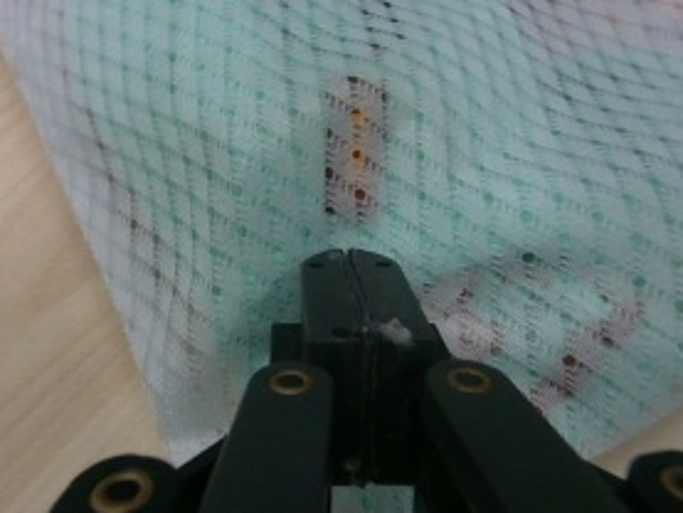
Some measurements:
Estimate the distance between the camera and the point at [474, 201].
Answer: 12.0 cm
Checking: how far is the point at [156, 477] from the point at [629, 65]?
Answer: 16.0 cm
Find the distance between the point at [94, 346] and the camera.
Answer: 11.9 cm
